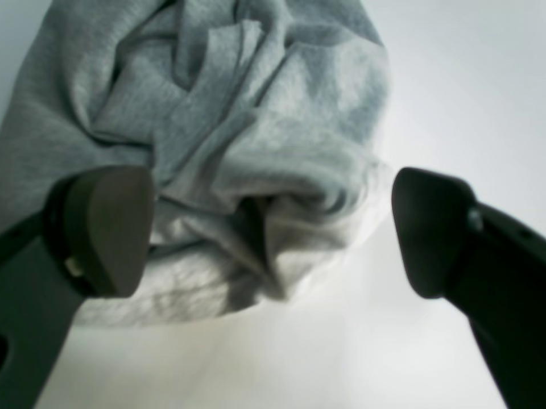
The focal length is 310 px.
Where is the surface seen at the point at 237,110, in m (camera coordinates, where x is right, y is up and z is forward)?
(-0.018, 0.048, 0.158)

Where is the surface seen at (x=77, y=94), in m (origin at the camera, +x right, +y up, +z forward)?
(-0.113, 0.064, 0.178)

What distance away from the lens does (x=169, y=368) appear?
17.3 cm

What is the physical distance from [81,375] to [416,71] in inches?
12.29

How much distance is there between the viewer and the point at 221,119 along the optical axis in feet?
0.536

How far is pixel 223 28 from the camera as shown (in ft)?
0.554

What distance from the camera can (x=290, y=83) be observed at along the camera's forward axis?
0.161 m

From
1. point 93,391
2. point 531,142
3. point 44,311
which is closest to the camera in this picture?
point 44,311

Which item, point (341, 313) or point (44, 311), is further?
point (341, 313)

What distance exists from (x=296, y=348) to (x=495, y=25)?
334mm

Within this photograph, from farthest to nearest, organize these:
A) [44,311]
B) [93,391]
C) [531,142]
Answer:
[531,142] > [93,391] > [44,311]

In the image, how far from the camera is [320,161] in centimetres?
13.9

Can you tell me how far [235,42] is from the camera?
0.554 feet

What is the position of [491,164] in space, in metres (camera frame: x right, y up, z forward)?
(0.160, 0.029, 0.229)

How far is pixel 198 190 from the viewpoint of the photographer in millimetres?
158

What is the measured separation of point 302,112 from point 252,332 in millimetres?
129

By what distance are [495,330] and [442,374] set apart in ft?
0.494

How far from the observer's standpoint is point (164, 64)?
0.184 metres

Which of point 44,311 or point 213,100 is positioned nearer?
point 44,311

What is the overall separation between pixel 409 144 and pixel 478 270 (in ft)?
0.603

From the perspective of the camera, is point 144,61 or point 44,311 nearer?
point 44,311

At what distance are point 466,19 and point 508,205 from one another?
18.5 centimetres

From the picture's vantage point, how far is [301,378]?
0.179 meters
